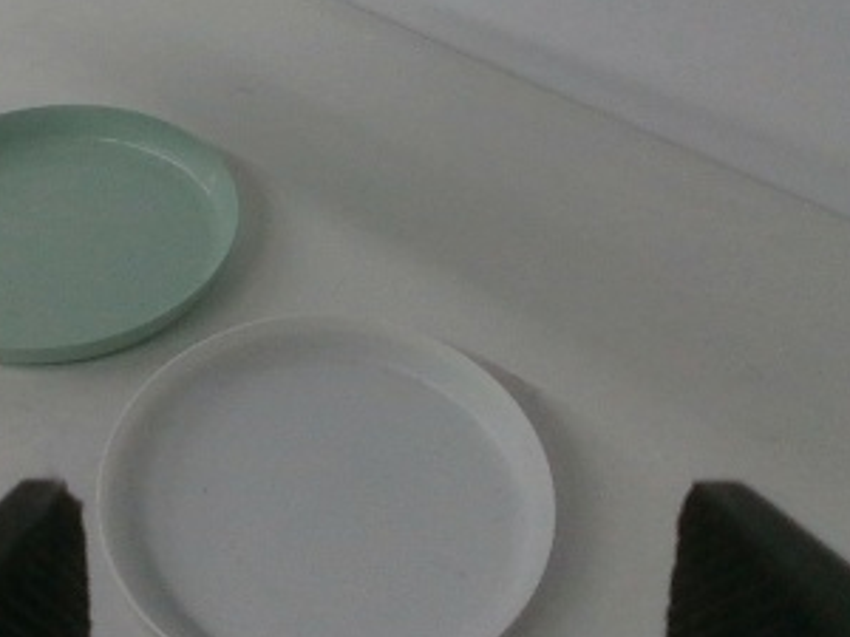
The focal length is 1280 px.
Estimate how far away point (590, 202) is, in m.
0.686
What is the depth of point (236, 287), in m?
0.637
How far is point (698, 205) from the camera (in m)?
0.684
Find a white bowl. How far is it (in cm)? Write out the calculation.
Position in the image: (327, 502)
Endpoints: (104, 464), (549, 563)
Size in pixels = √((549 − 104)² + (563 − 464)²) = 456 px
Actual size ≈ 18.9 cm
Depth = focal length × actual size / size in pixels = 1280 × 18.9 / 456 = 53.1 cm
